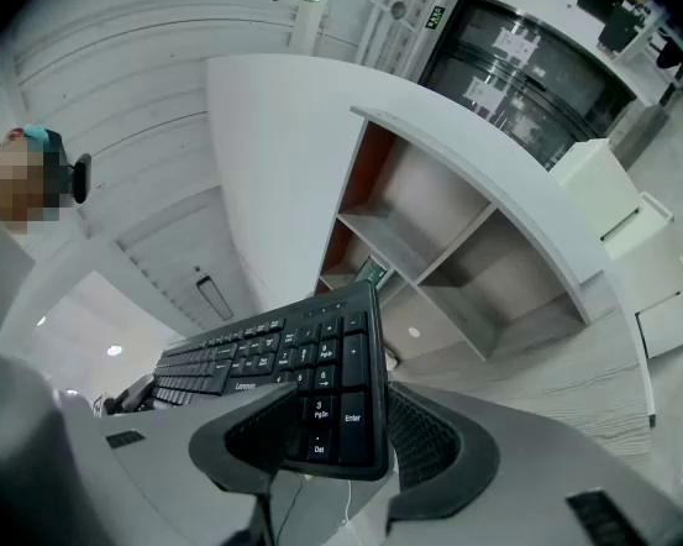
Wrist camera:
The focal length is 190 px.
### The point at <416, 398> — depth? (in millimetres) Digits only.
74

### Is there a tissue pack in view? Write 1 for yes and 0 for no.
0

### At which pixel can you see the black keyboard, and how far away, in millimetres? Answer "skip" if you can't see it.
<263, 350>, 135 millimeters

